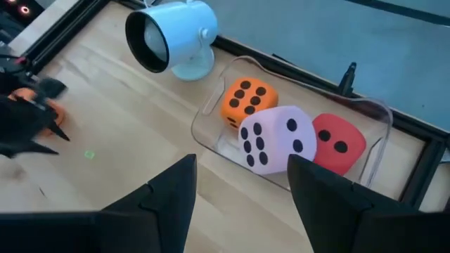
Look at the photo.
### To shift the view from the red die near column 341, row 140 toward the orange die near column 250, row 97, should the camera pan left or right?
(A) right
(B) left
B

### If the aim is to nudge the red die near column 341, row 140 so it ends up further from the orange die near column 250, row 97, should the gripper contact the red die near column 341, row 140 on its left or right side from the camera's perspective?
(A) left
(B) right
A

### Taking the top-left corner as the origin, which would have the minimum y pixel coordinate, the red die near column 341, row 140 or the orange die near column 250, row 97?
(A) the red die
(B) the orange die
B

